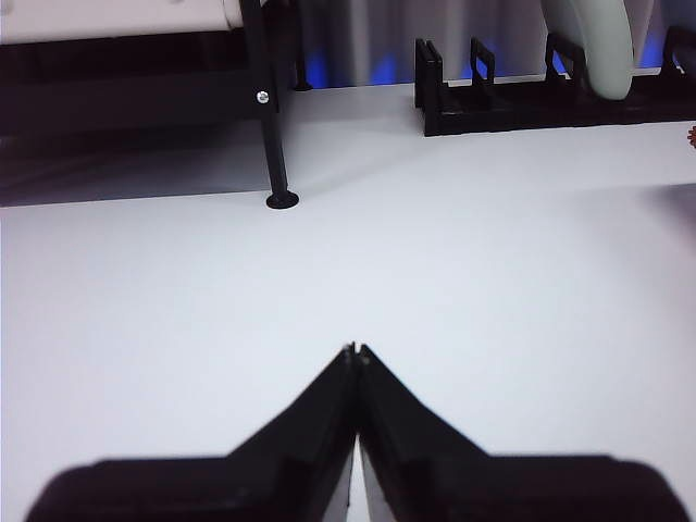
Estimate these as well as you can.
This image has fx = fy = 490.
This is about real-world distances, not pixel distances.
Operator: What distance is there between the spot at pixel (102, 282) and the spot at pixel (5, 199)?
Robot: 20.7 centimeters
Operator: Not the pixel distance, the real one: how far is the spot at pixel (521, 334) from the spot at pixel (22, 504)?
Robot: 26.0 centimeters
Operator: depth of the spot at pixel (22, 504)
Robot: 21.7 centimeters
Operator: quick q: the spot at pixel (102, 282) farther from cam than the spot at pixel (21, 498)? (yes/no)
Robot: yes
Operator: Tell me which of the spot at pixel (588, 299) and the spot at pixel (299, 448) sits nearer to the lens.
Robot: the spot at pixel (299, 448)
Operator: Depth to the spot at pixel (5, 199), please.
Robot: 46.8 centimeters
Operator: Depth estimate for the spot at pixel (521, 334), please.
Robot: 28.4 centimeters
